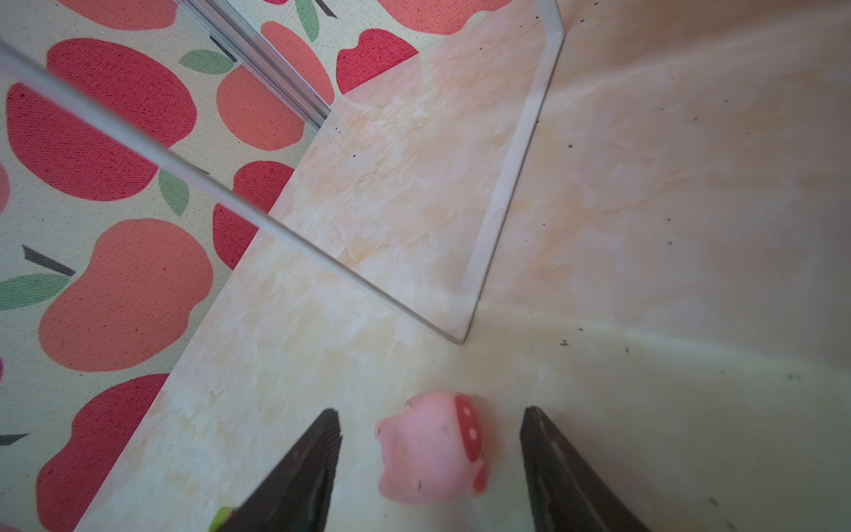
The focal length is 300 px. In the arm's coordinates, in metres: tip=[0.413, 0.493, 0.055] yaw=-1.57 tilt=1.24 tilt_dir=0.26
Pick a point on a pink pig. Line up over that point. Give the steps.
Pink pig: pixel (432, 453)
Going straight down, the gripper lands at: (435, 425)
Offset right in the image ≈ -0.002 m
Offset up in the image ≈ -0.007 m
Image right, in the arm's axes = (cos(yaw), sin(yaw)) = (cos(-1.57), sin(-1.57)) = (0.001, -1.000)
Image up, in the arm's axes = (-sin(yaw), cos(yaw)) = (1.000, 0.001)
Move = offset right · image right + offset up · image up = -0.002 · (0.001, -1.000) + (-0.007) · (1.000, 0.001) = (-0.007, 0.002) m
Goal = tip + move = (0.413, 0.493) + (-0.007, 0.002) = (0.406, 0.495) m
Length of the move = √((-0.007)² + 0.002²) = 0.007 m
Lined up before moving (within 0.02 m)? 0.007 < 0.02, so yes
